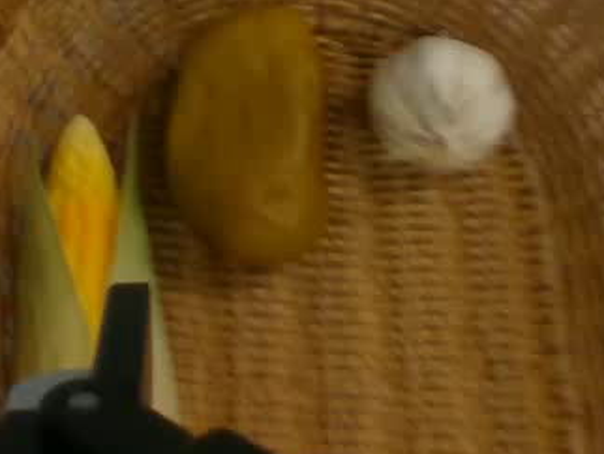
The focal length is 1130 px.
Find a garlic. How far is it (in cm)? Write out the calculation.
Pixel: (441, 102)
Opposite edges: (379, 137), (503, 71)
Size in pixels = √((503 - 379)² + (137 - 71)²) = 140 px
Real size ≈ 4.7 cm
Depth = focal length · real size / size in pixels = 1130 · 4.7 / 140 = 37.9 cm
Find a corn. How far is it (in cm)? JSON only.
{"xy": [85, 229], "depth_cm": 37.5}
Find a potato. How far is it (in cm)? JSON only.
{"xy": [248, 134], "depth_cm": 37.1}
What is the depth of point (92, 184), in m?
0.382
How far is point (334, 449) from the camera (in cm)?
38.1
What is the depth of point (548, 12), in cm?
39.5
